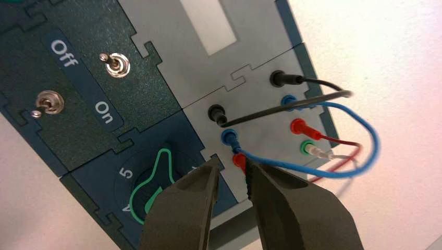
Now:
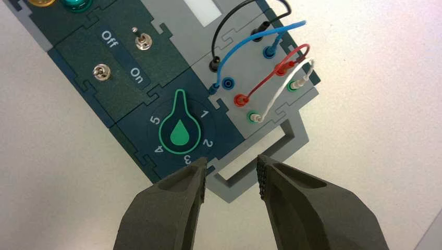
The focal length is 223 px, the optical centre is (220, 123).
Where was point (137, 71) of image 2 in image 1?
[105, 107]
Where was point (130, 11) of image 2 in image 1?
[100, 15]
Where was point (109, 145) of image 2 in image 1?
hidden
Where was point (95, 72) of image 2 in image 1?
[40, 101]
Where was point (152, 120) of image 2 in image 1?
[123, 173]
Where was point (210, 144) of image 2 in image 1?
hidden
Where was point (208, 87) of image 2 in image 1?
[202, 139]
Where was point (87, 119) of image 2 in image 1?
hidden
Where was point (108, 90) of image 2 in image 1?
[59, 128]
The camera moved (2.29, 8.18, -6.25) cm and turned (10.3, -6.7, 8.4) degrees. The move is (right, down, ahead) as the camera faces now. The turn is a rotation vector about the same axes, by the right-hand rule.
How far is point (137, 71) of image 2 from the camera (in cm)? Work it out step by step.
Match in image 1: (105, 107)
Lens distortion: small
Without the rotation = (105, 107) rotated by (-10.3, 6.7, -8.4) degrees = (137, 161)
Parallax in y = 161 - 71 = 90 px
Pixels from centre = 161 - 123 = 38 px
Depth = (focal length * move down - pixels from centre * move ahead) / parallax = (223 * 8.18 - 38 * (-6.25)) / 90 = (1824.14 - (-237.5)) / 90 = 2061.64 / 90 = 22.9 cm
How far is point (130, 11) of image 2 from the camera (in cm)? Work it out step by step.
Match in image 1: (100, 15)
Lens distortion: small
Without the rotation = (100, 15) rotated by (-10.3, 6.7, -8.4) degrees = (128, 80)
Parallax in y = 80 - 11 = 69 px
Pixels from centre = 80 - 123 = -43 px
Depth = (focal length * move down - pixels from centre * move ahead) / parallax = (223 * 8.18 - (-43) * (-6.25)) / 69 = (1824.14 - 268.75) / 69 = 1555.39 / 69 = 22.5 cm
